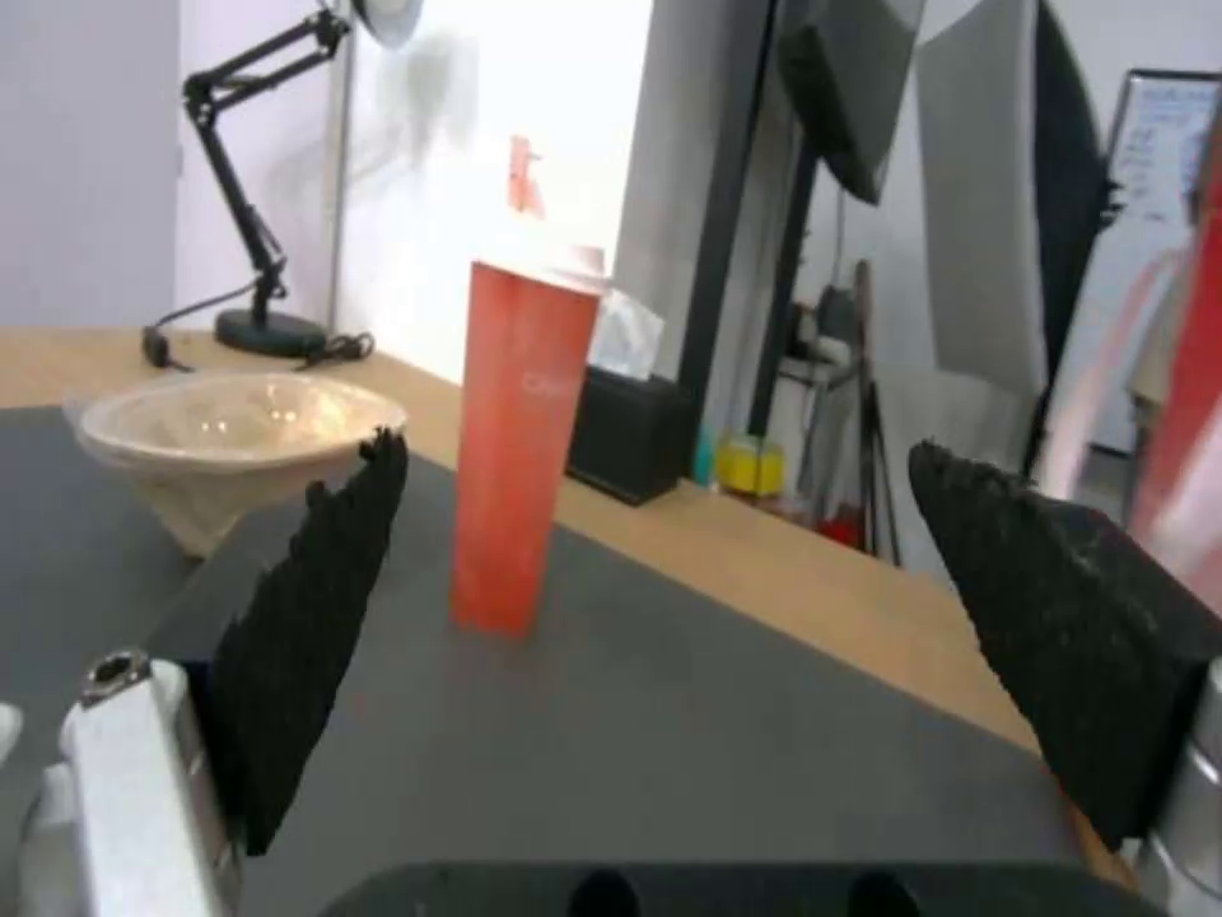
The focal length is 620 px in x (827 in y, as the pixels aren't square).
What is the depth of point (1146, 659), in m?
0.075
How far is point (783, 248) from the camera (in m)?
1.348
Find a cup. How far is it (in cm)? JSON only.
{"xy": [536, 291], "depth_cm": 34.2}
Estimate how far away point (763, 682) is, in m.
0.464
